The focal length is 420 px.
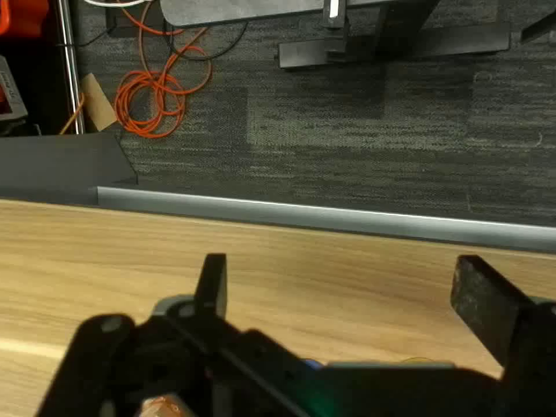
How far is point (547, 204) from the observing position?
1244mm

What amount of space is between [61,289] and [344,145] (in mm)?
1079

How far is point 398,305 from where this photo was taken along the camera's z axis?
0.288 m

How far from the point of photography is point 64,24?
1.288 m

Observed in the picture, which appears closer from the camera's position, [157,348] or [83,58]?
[157,348]

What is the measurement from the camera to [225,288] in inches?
5.80

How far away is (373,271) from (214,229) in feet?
0.371

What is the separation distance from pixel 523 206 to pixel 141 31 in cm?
128.0

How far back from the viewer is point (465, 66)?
1209mm

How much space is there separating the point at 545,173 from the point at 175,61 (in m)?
1.152

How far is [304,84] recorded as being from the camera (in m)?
1.295

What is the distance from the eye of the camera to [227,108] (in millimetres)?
1351

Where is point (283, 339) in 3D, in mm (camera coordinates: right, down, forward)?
(4, 95, 307)

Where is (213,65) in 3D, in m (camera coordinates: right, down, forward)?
(-0.204, -0.451, 1.332)

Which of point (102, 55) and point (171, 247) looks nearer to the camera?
point (171, 247)

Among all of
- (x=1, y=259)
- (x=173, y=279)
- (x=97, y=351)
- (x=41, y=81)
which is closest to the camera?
(x=97, y=351)

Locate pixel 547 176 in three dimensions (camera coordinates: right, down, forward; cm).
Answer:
(75.8, -9.1, 123.0)

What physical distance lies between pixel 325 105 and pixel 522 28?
1.794 feet

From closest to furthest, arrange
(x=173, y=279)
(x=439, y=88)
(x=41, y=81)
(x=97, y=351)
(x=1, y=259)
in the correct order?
(x=97, y=351) → (x=173, y=279) → (x=1, y=259) → (x=439, y=88) → (x=41, y=81)

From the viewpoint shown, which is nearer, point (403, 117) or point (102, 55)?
point (403, 117)

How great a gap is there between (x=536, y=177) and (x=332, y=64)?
66.3 cm

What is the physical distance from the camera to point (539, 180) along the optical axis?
1237 mm

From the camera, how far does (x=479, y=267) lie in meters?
0.144
